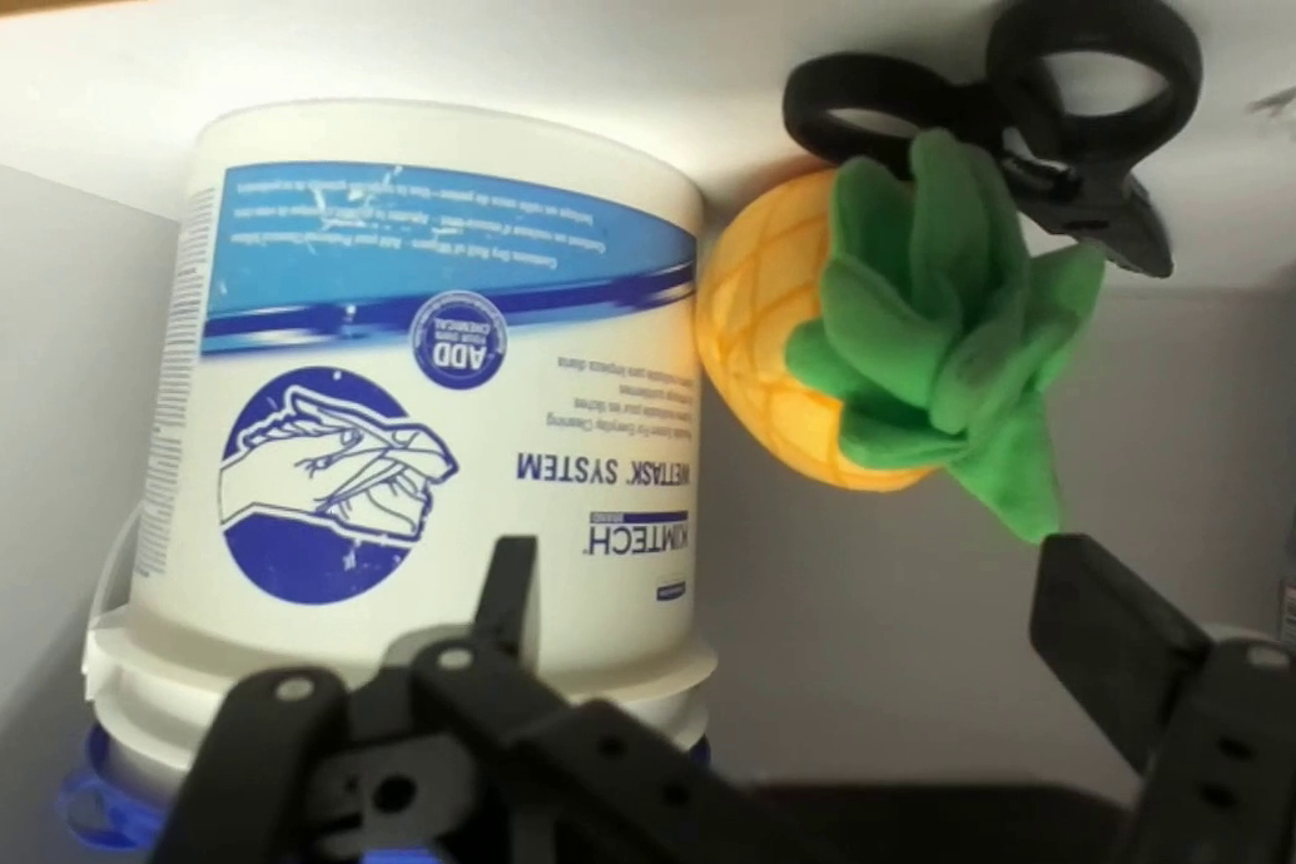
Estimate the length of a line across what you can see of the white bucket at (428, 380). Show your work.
Actual span ≈ 14.8 cm
Edge pixels: (152, 445), (696, 428)
Span in pixels = √((696 − 152)² + (445 − 428)²) = 544 px
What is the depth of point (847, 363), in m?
0.16
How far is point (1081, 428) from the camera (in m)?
0.38
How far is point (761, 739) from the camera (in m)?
0.42
